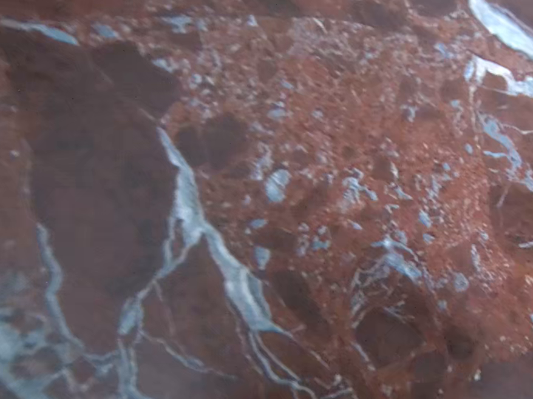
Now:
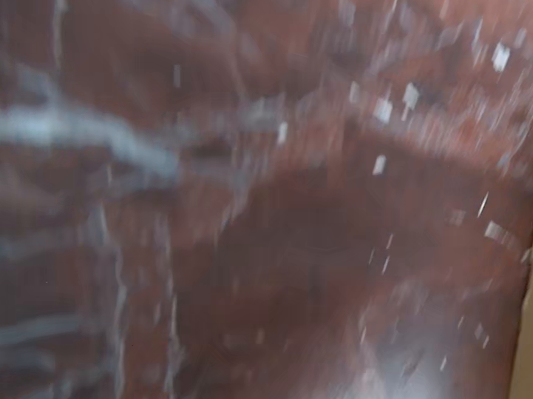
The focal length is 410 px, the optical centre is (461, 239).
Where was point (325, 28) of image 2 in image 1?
out of view
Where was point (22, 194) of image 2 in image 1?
out of view
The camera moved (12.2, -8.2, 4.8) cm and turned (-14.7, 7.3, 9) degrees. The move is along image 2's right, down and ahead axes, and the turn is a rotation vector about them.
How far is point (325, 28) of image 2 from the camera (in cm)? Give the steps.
Match in image 1: out of view, so can't triangulate
Depth by eye: about 12.9 cm
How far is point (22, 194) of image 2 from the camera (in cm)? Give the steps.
Match in image 1: out of view, so can't triangulate
Depth by eye: about 9.7 cm
